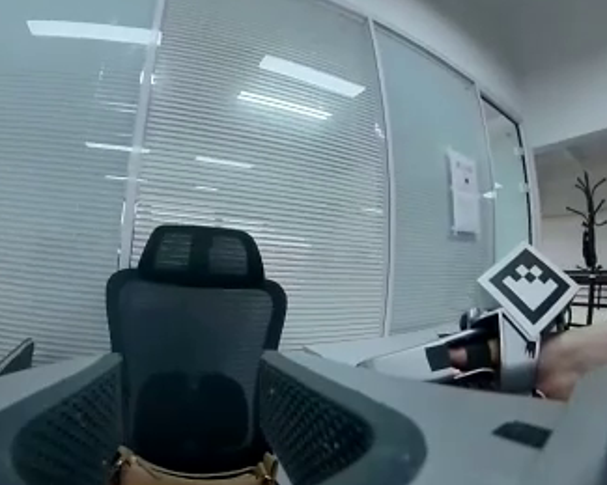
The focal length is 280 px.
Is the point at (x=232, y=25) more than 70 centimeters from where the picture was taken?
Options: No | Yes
Yes
